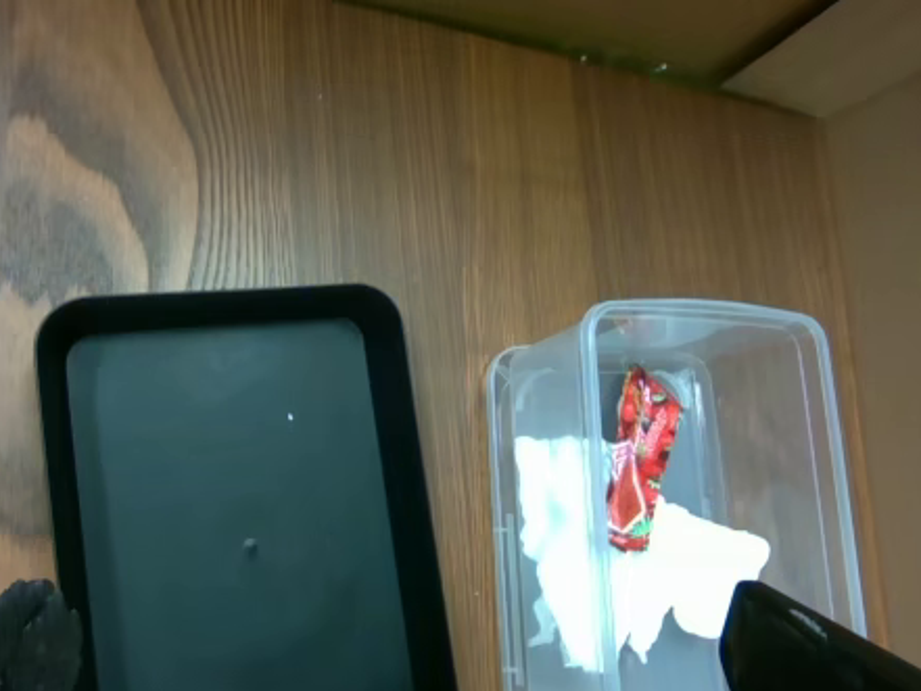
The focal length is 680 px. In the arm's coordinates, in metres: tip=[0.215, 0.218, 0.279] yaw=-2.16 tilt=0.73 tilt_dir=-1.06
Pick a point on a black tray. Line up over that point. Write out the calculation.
Black tray: pixel (243, 518)
Going straight down, the gripper lands at: (190, 529)
Gap right in the picture ~ 0.028 m
Gap up in the picture ~ 0.007 m
Picture right, in the arm's axes = (cos(yaw), sin(yaw)) = (cos(-2.16), sin(-2.16)) = (-0.556, -0.831)
Picture up, in the arm's axes = (-sin(yaw), cos(yaw)) = (0.831, -0.556)
Move = gap right * picture right + gap up * picture up = 0.028 * (-0.556, -0.831) + 0.007 * (0.831, -0.556) = (-0.010, -0.027) m
Target = tip + move = (0.215, 0.218) + (-0.010, -0.027) = (0.205, 0.191) m
Distance to move = sqrt((-0.010)**2 + (-0.027)**2) = 0.029 m
Lined up to begin with (within 0.02 m)? 0.029 >= 0.02, so no
